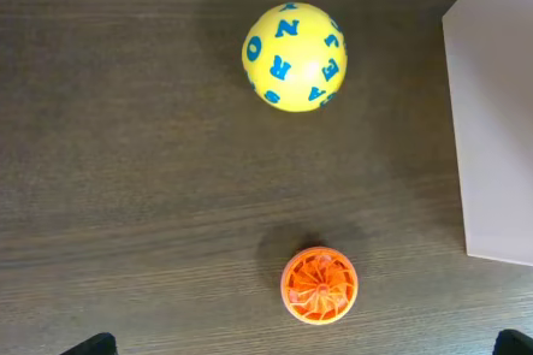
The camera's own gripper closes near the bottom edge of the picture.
Operator: For the yellow ball near column 294, row 47, what's the left/right correction for the gripper?
Robot: left by 0.9 centimeters
Operator: Please estimate the fingertips' distance from the orange ridged disc near column 318, row 285.
Robot: 16.3 centimeters
Operator: How far ahead of the fingertips is the yellow ball near column 294, row 47, measured along the gripper's pointing direction?
Robot: 17.3 centimeters
